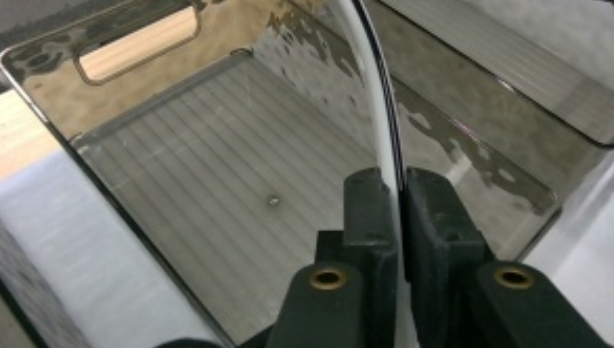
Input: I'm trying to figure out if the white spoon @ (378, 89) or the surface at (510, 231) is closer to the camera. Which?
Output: the white spoon @ (378, 89)
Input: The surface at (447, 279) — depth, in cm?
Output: around 7.1 cm
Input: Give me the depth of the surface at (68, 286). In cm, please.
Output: around 26.4 cm
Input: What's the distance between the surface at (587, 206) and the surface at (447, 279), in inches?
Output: around 10.7 in
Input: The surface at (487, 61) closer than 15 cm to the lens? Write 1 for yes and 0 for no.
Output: 0
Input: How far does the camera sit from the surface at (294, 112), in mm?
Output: around 333 mm
